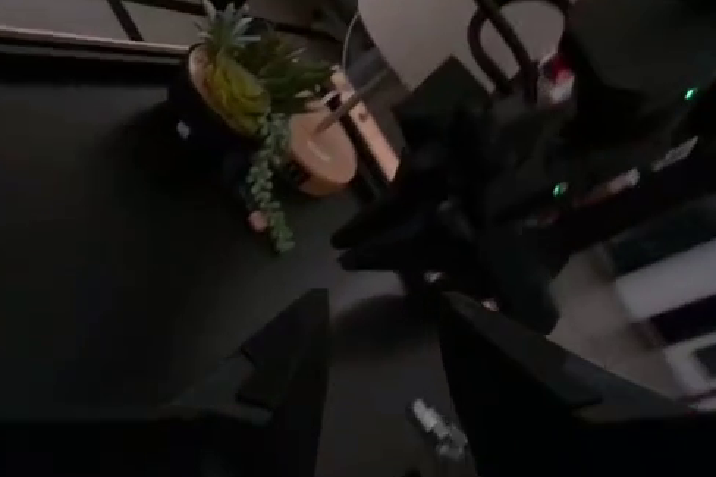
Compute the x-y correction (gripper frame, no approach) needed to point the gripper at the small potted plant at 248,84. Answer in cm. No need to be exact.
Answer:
The in-plane displacement from the gripper axis to the small potted plant at 248,84 amounts to 9 centimeters left and 3 centimeters up.
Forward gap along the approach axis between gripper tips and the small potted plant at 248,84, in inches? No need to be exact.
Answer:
Estimated 13 inches.
